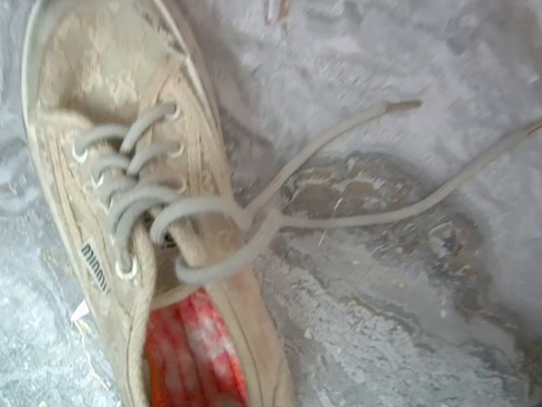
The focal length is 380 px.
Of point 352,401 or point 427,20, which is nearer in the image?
point 352,401

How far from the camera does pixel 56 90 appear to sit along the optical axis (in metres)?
0.165

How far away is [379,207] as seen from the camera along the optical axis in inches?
8.76

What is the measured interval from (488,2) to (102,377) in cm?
28.7

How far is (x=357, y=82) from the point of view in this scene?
0.227m

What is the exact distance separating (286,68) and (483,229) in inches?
5.19

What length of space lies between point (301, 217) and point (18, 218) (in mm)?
164

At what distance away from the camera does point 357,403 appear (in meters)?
0.212

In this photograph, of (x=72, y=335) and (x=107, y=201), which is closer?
(x=107, y=201)

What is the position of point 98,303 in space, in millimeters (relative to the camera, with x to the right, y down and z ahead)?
(-75, 41, 149)

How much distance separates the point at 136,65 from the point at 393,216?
0.503ft

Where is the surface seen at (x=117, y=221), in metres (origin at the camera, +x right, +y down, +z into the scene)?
(-0.061, 0.007, 0.138)

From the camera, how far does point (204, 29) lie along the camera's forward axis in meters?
0.218

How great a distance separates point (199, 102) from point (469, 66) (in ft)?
0.501

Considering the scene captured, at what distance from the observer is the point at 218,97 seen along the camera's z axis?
216 mm

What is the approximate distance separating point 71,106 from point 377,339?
195mm

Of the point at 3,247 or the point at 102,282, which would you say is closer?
the point at 102,282

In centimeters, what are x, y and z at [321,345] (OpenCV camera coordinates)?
(2.5, 7.2, 21.2)

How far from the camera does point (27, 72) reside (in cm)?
16.3

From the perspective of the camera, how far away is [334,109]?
0.224 metres

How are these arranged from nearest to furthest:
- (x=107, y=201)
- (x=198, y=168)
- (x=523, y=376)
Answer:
(x=107, y=201) → (x=198, y=168) → (x=523, y=376)

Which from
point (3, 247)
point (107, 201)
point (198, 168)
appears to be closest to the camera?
point (107, 201)

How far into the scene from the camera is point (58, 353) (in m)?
0.190
